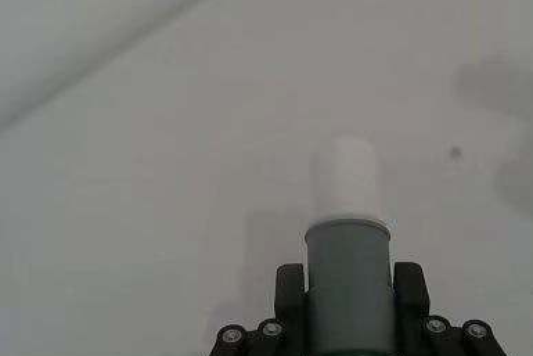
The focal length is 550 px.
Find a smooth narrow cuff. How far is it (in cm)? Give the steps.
Location: (346, 268)
Edge pixels: (349, 222), (351, 350)
Size in pixels = sqrt((351 - 349)^2 + (350 - 222)^2) = 128 px
Real size: about 3.6 cm
Distance = focal length * real size / size in pixels = 550 * 3.6 / 128 = 15.5 cm
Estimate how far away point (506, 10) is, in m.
0.241
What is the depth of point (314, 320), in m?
0.148
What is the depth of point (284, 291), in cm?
15.1
